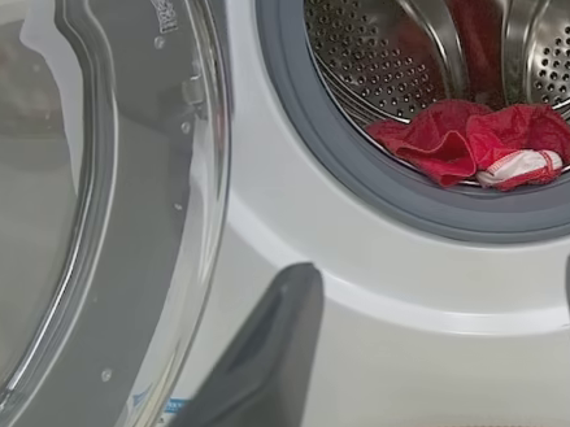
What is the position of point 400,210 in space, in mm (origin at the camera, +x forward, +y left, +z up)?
(461, -80, 1)

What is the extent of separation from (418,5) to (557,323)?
15.50 inches

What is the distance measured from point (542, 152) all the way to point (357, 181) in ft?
0.510

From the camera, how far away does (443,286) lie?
0.490m

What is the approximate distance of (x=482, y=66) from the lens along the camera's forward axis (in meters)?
0.721

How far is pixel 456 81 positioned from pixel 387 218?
33.5 centimetres

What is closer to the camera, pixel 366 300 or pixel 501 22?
pixel 366 300

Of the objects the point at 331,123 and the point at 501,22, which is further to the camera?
the point at 501,22

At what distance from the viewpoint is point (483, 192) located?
486 millimetres

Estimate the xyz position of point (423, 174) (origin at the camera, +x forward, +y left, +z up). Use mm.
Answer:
(503, -106, 29)

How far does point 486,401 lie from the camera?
1.732 ft

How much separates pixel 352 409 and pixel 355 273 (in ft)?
0.429

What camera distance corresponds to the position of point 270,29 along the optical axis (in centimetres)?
40.1

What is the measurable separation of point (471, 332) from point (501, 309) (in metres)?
0.030

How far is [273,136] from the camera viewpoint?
44.3 centimetres

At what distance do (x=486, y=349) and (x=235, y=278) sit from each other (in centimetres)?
19.9

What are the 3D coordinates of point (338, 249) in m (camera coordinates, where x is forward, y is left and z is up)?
(0.484, -0.038, -0.028)

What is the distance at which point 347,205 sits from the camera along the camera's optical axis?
46.4 centimetres

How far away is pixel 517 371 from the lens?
0.505m

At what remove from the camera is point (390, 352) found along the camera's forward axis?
51.1cm
